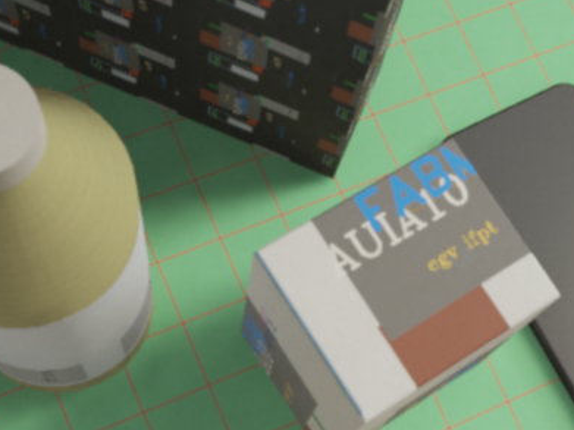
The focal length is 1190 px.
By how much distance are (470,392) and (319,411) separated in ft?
0.298

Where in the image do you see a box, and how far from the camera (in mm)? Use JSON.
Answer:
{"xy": [389, 298], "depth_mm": 370}

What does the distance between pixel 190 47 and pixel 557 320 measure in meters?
0.186

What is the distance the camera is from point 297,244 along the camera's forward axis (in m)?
0.373

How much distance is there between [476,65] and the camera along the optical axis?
0.529 m

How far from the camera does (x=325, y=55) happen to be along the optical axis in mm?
405

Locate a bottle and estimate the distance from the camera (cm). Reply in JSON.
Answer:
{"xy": [22, 225], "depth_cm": 32.4}

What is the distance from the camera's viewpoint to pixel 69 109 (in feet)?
1.149

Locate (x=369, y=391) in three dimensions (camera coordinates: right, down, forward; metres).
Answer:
(0.025, 0.054, 0.361)

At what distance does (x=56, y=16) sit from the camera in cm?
46.8

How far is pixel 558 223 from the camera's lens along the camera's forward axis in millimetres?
500

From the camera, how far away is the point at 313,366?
1.257ft

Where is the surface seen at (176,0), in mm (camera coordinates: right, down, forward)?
(-37, -72, 414)

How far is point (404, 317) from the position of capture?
0.369 m
